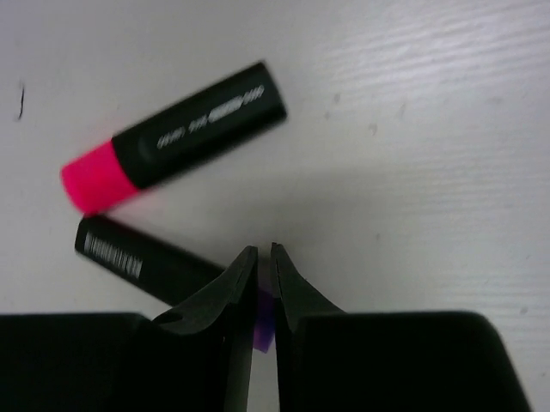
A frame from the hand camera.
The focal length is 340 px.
Does the camera see the spot at pixel <521, 254> from a shorter distance than the spot at pixel <70, 364>? Answer yes or no.

no

Kindly provide the distance between the spot at pixel <333, 162> and the spot at pixel <136, 33>. Report lengths in cm. Number only.

10.3

is the spot at pixel <488, 130> closer than 8cm to the camera
Answer yes or no.

no

What distance is there between the spot at pixel <521, 254> and the spot at pixel <263, 93> in cm? Number only.

11.8

I'd like the distance from the camera to the spot at pixel <359, 123>. Report lengths in cm. Number only.

13.5

What depth would a depth sensor at the camera report for the spot at pixel <263, 93> in cm? Number only.

12.7

Give me the direct distance from the spot at pixel <70, 364> to the spot at pixel <359, 123>. Report lengths in cm. Number only.

12.6

